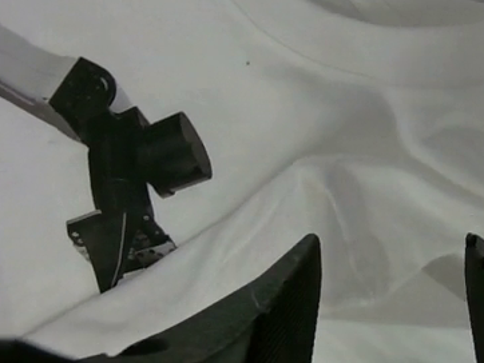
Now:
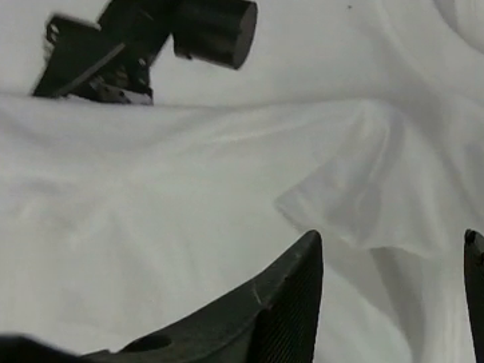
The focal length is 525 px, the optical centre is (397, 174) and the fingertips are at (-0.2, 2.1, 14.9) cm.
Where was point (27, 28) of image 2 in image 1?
[61, 247]
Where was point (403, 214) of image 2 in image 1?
[411, 237]
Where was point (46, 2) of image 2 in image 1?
[55, 219]
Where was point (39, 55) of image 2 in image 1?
[82, 259]
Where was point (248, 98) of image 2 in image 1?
[235, 196]
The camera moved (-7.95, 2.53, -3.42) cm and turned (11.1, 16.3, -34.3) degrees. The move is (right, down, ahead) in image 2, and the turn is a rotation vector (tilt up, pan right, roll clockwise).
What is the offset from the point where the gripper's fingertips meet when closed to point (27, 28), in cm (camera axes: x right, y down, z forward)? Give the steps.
Match in image 1: (61, 247)
Lens distortion: small
With the camera's turn undone = (61, 247) rotated by (-11.1, -16.3, 34.3) degrees = (-210, 65)
Disparity in x = -210 - 27 = -237 px
Pixels from centre = -210 - 397 = -607 px
Depth = (focal length * move right - pixels from centre * move ahead) / disparity = (525 * (-7.95) - (-607) * (-3.42)) / (-237) = (-4173.75 - 2075.94) / (-237) = -6249.69 / (-237) = 26.4 cm
Right of the camera ~ -18.9 cm
Down from the camera ~ -7.5 cm
Offset = (right, down, depth) - fingertips = (-18.9, -7.5, 26.4) - (-0.2, 2.1, 14.9) = (-18.7, -9.6, 11.5) cm
Between the fingers? no
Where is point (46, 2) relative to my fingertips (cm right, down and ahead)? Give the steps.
Match in image 1: (55, 219)
Lens distortion: small
With the camera's turn undone = (55, 219) rotated by (-11.1, -16.3, 34.3) degrees = (-189, 33)
Disparity in x = -189 - 46 = -235 px
Pixels from centre = -189 - 397 = -586 px
Depth = (focal length * move right - pixels from centre * move ahead) / disparity = (525 * (-7.95) - (-586) * (-3.42)) / (-235) = (-4173.75 - 2004.12) / (-235) = -6177.87 / (-235) = 26.3 cm
Right of the camera ~ -17.9 cm
Down from the camera ~ -8.8 cm
Offset = (right, down, depth) - fingertips = (-17.9, -8.8, 26.3) - (-0.2, 2.1, 14.9) = (-17.7, -10.9, 11.4) cm
Between the fingers? no
